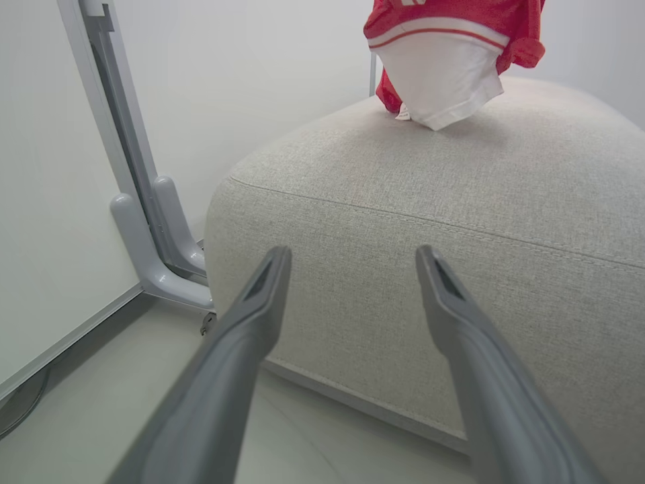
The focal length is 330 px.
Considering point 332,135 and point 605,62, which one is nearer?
point 332,135

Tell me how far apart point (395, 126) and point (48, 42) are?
440 mm

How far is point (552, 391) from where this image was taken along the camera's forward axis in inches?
9.41

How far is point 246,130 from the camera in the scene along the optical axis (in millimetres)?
775

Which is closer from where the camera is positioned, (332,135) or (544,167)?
(544,167)

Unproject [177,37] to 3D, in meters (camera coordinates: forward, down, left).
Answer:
(0.565, -0.345, 0.242)

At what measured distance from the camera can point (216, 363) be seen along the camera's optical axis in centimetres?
7.1

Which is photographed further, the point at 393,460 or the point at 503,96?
the point at 503,96

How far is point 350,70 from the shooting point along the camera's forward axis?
1.151m

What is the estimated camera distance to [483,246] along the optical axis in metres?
0.239

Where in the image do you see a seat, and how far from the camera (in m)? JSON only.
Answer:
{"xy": [504, 222], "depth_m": 0.239}

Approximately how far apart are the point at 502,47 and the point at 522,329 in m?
0.287

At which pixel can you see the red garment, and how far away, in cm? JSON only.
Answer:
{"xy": [470, 17], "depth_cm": 30.5}

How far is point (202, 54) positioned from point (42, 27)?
0.840 feet

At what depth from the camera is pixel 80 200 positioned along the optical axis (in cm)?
50.3

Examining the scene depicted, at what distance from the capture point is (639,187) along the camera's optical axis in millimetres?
240

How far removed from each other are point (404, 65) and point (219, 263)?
0.307 meters

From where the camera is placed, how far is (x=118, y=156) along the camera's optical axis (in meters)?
0.538

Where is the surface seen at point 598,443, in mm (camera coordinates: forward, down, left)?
(240, 167, -226)
